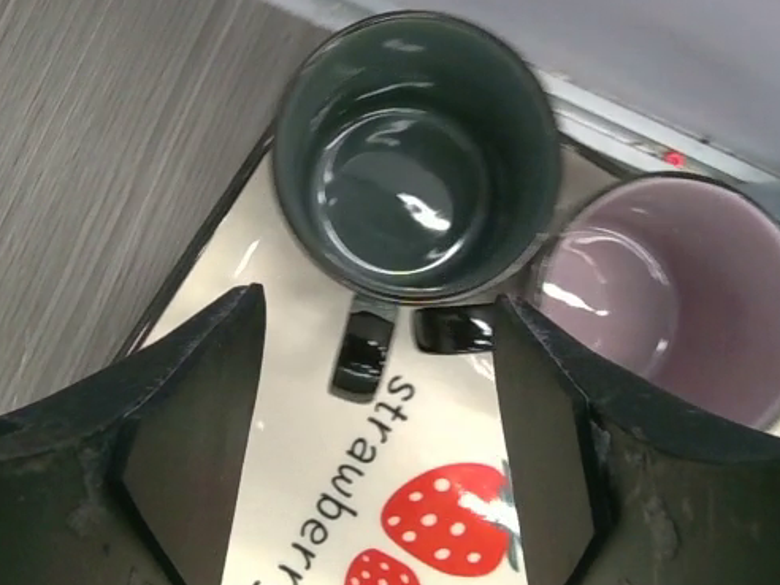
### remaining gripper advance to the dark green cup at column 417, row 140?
Around 13.1 cm to go.

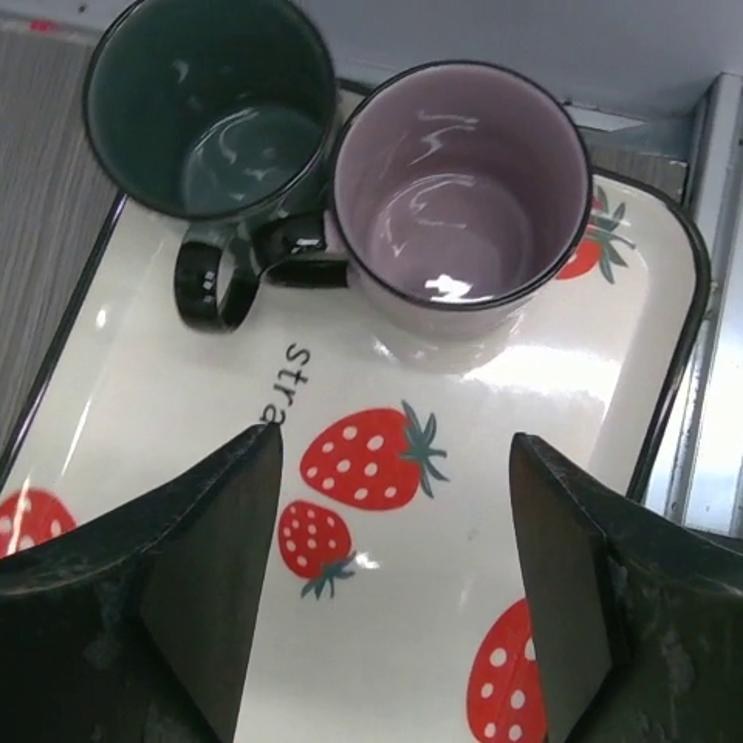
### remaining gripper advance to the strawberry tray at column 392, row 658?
Around 0.7 cm to go.

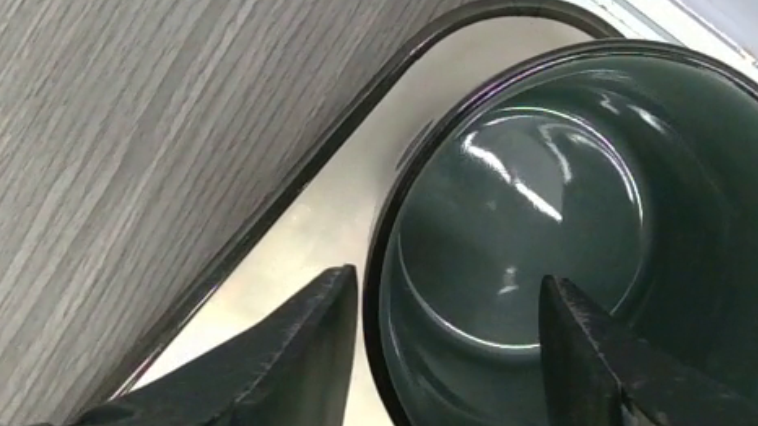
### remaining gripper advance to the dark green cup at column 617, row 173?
Around 4.7 cm to go.

